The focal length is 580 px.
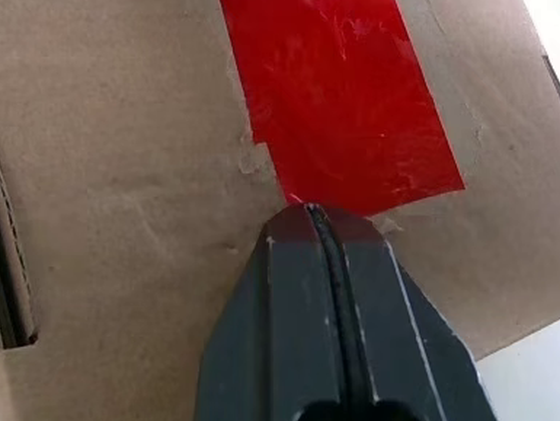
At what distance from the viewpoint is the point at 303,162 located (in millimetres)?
108

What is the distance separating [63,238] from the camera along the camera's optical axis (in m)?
0.09

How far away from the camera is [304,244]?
7.8 centimetres

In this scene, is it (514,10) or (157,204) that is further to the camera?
(514,10)

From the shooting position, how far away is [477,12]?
14.2 cm

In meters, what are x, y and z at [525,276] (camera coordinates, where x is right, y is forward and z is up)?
(0.052, 0.123, -0.014)

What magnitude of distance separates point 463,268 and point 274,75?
54mm

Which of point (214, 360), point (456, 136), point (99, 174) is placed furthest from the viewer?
point (456, 136)

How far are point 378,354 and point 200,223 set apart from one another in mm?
44

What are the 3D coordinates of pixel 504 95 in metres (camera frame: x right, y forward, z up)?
(0.054, 0.137, 0.028)

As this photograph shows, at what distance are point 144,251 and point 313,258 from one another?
0.099ft

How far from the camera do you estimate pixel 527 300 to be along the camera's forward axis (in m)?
0.12

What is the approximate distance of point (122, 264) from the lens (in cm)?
8.8

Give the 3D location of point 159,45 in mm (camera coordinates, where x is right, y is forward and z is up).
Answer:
(-22, 102, 30)

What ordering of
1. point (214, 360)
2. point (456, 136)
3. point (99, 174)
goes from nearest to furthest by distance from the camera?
point (214, 360) < point (99, 174) < point (456, 136)

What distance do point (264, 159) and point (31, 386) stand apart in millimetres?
53

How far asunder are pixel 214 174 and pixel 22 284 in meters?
0.04

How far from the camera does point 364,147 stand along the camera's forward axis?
115 millimetres

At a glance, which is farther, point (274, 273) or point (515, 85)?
point (515, 85)

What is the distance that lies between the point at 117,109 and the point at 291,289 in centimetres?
4.7

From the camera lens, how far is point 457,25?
0.14 meters

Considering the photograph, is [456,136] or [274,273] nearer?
[274,273]

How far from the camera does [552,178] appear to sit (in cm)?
13.6
